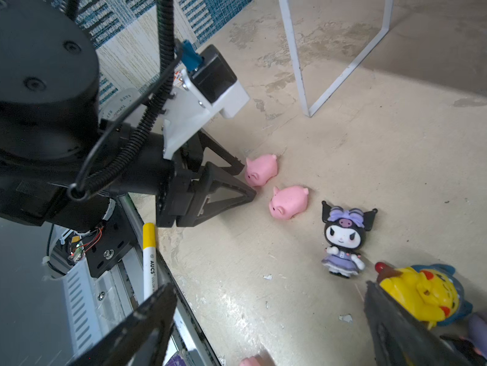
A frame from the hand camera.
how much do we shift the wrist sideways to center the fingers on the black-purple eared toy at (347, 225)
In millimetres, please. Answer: right: 72
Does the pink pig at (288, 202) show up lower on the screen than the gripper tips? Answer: no
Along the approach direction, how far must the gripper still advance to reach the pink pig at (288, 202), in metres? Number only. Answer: 0.128
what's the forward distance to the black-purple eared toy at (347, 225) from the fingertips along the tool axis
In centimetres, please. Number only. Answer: 8.7
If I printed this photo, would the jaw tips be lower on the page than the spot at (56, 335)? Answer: no
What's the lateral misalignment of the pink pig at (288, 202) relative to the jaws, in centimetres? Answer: right: 2.2
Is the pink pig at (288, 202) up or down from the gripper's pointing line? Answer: down
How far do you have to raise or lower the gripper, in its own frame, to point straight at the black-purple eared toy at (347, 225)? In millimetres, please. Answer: down: 31
